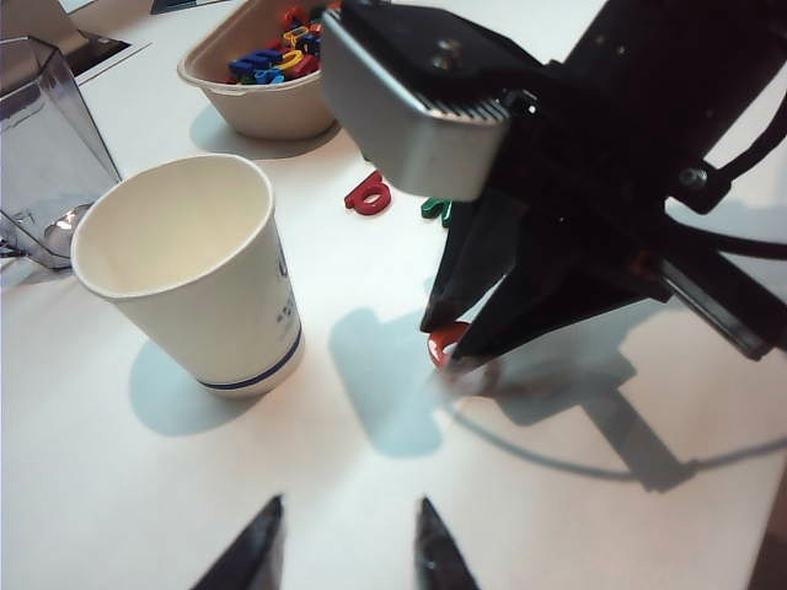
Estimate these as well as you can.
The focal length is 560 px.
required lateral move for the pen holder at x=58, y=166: left
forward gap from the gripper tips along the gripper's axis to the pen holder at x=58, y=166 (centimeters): 20.9
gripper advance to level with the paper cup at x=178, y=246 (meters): 0.157
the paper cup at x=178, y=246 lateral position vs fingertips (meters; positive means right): -0.090
